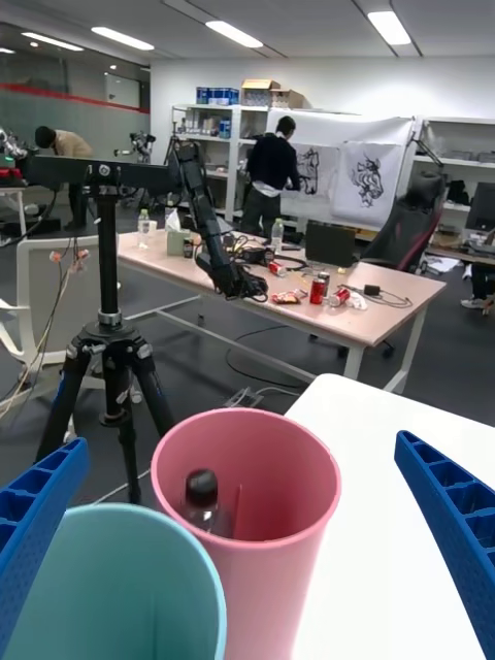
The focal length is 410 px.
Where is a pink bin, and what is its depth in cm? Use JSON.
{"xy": [274, 557], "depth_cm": 28.7}
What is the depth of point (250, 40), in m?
5.98
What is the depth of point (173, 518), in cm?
29.7
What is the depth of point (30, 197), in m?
5.48
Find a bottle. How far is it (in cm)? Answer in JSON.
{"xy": [202, 500], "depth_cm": 37.8}
